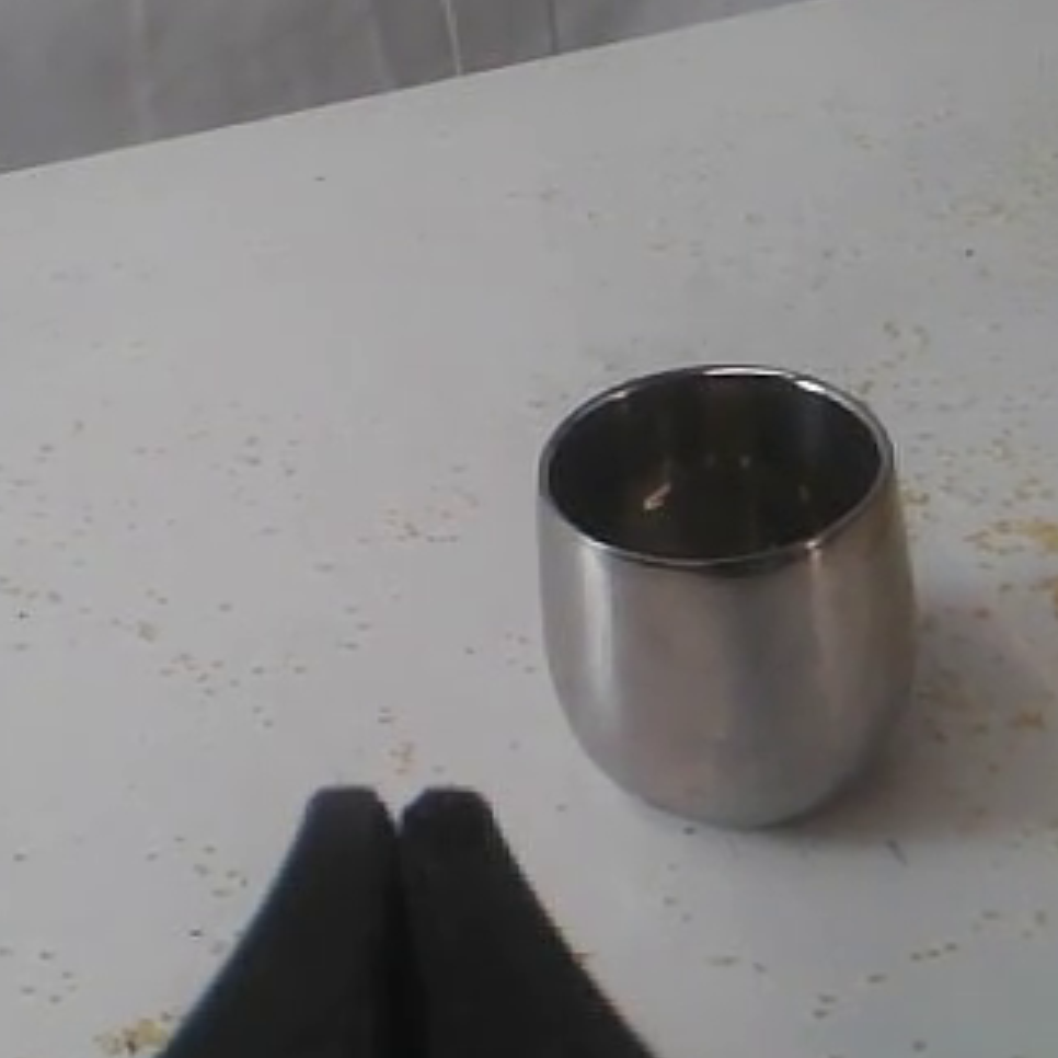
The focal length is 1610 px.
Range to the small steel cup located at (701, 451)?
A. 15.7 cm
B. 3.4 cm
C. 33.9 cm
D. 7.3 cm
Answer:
C. 33.9 cm
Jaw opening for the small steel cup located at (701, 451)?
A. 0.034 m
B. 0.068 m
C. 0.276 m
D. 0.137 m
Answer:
B. 0.068 m
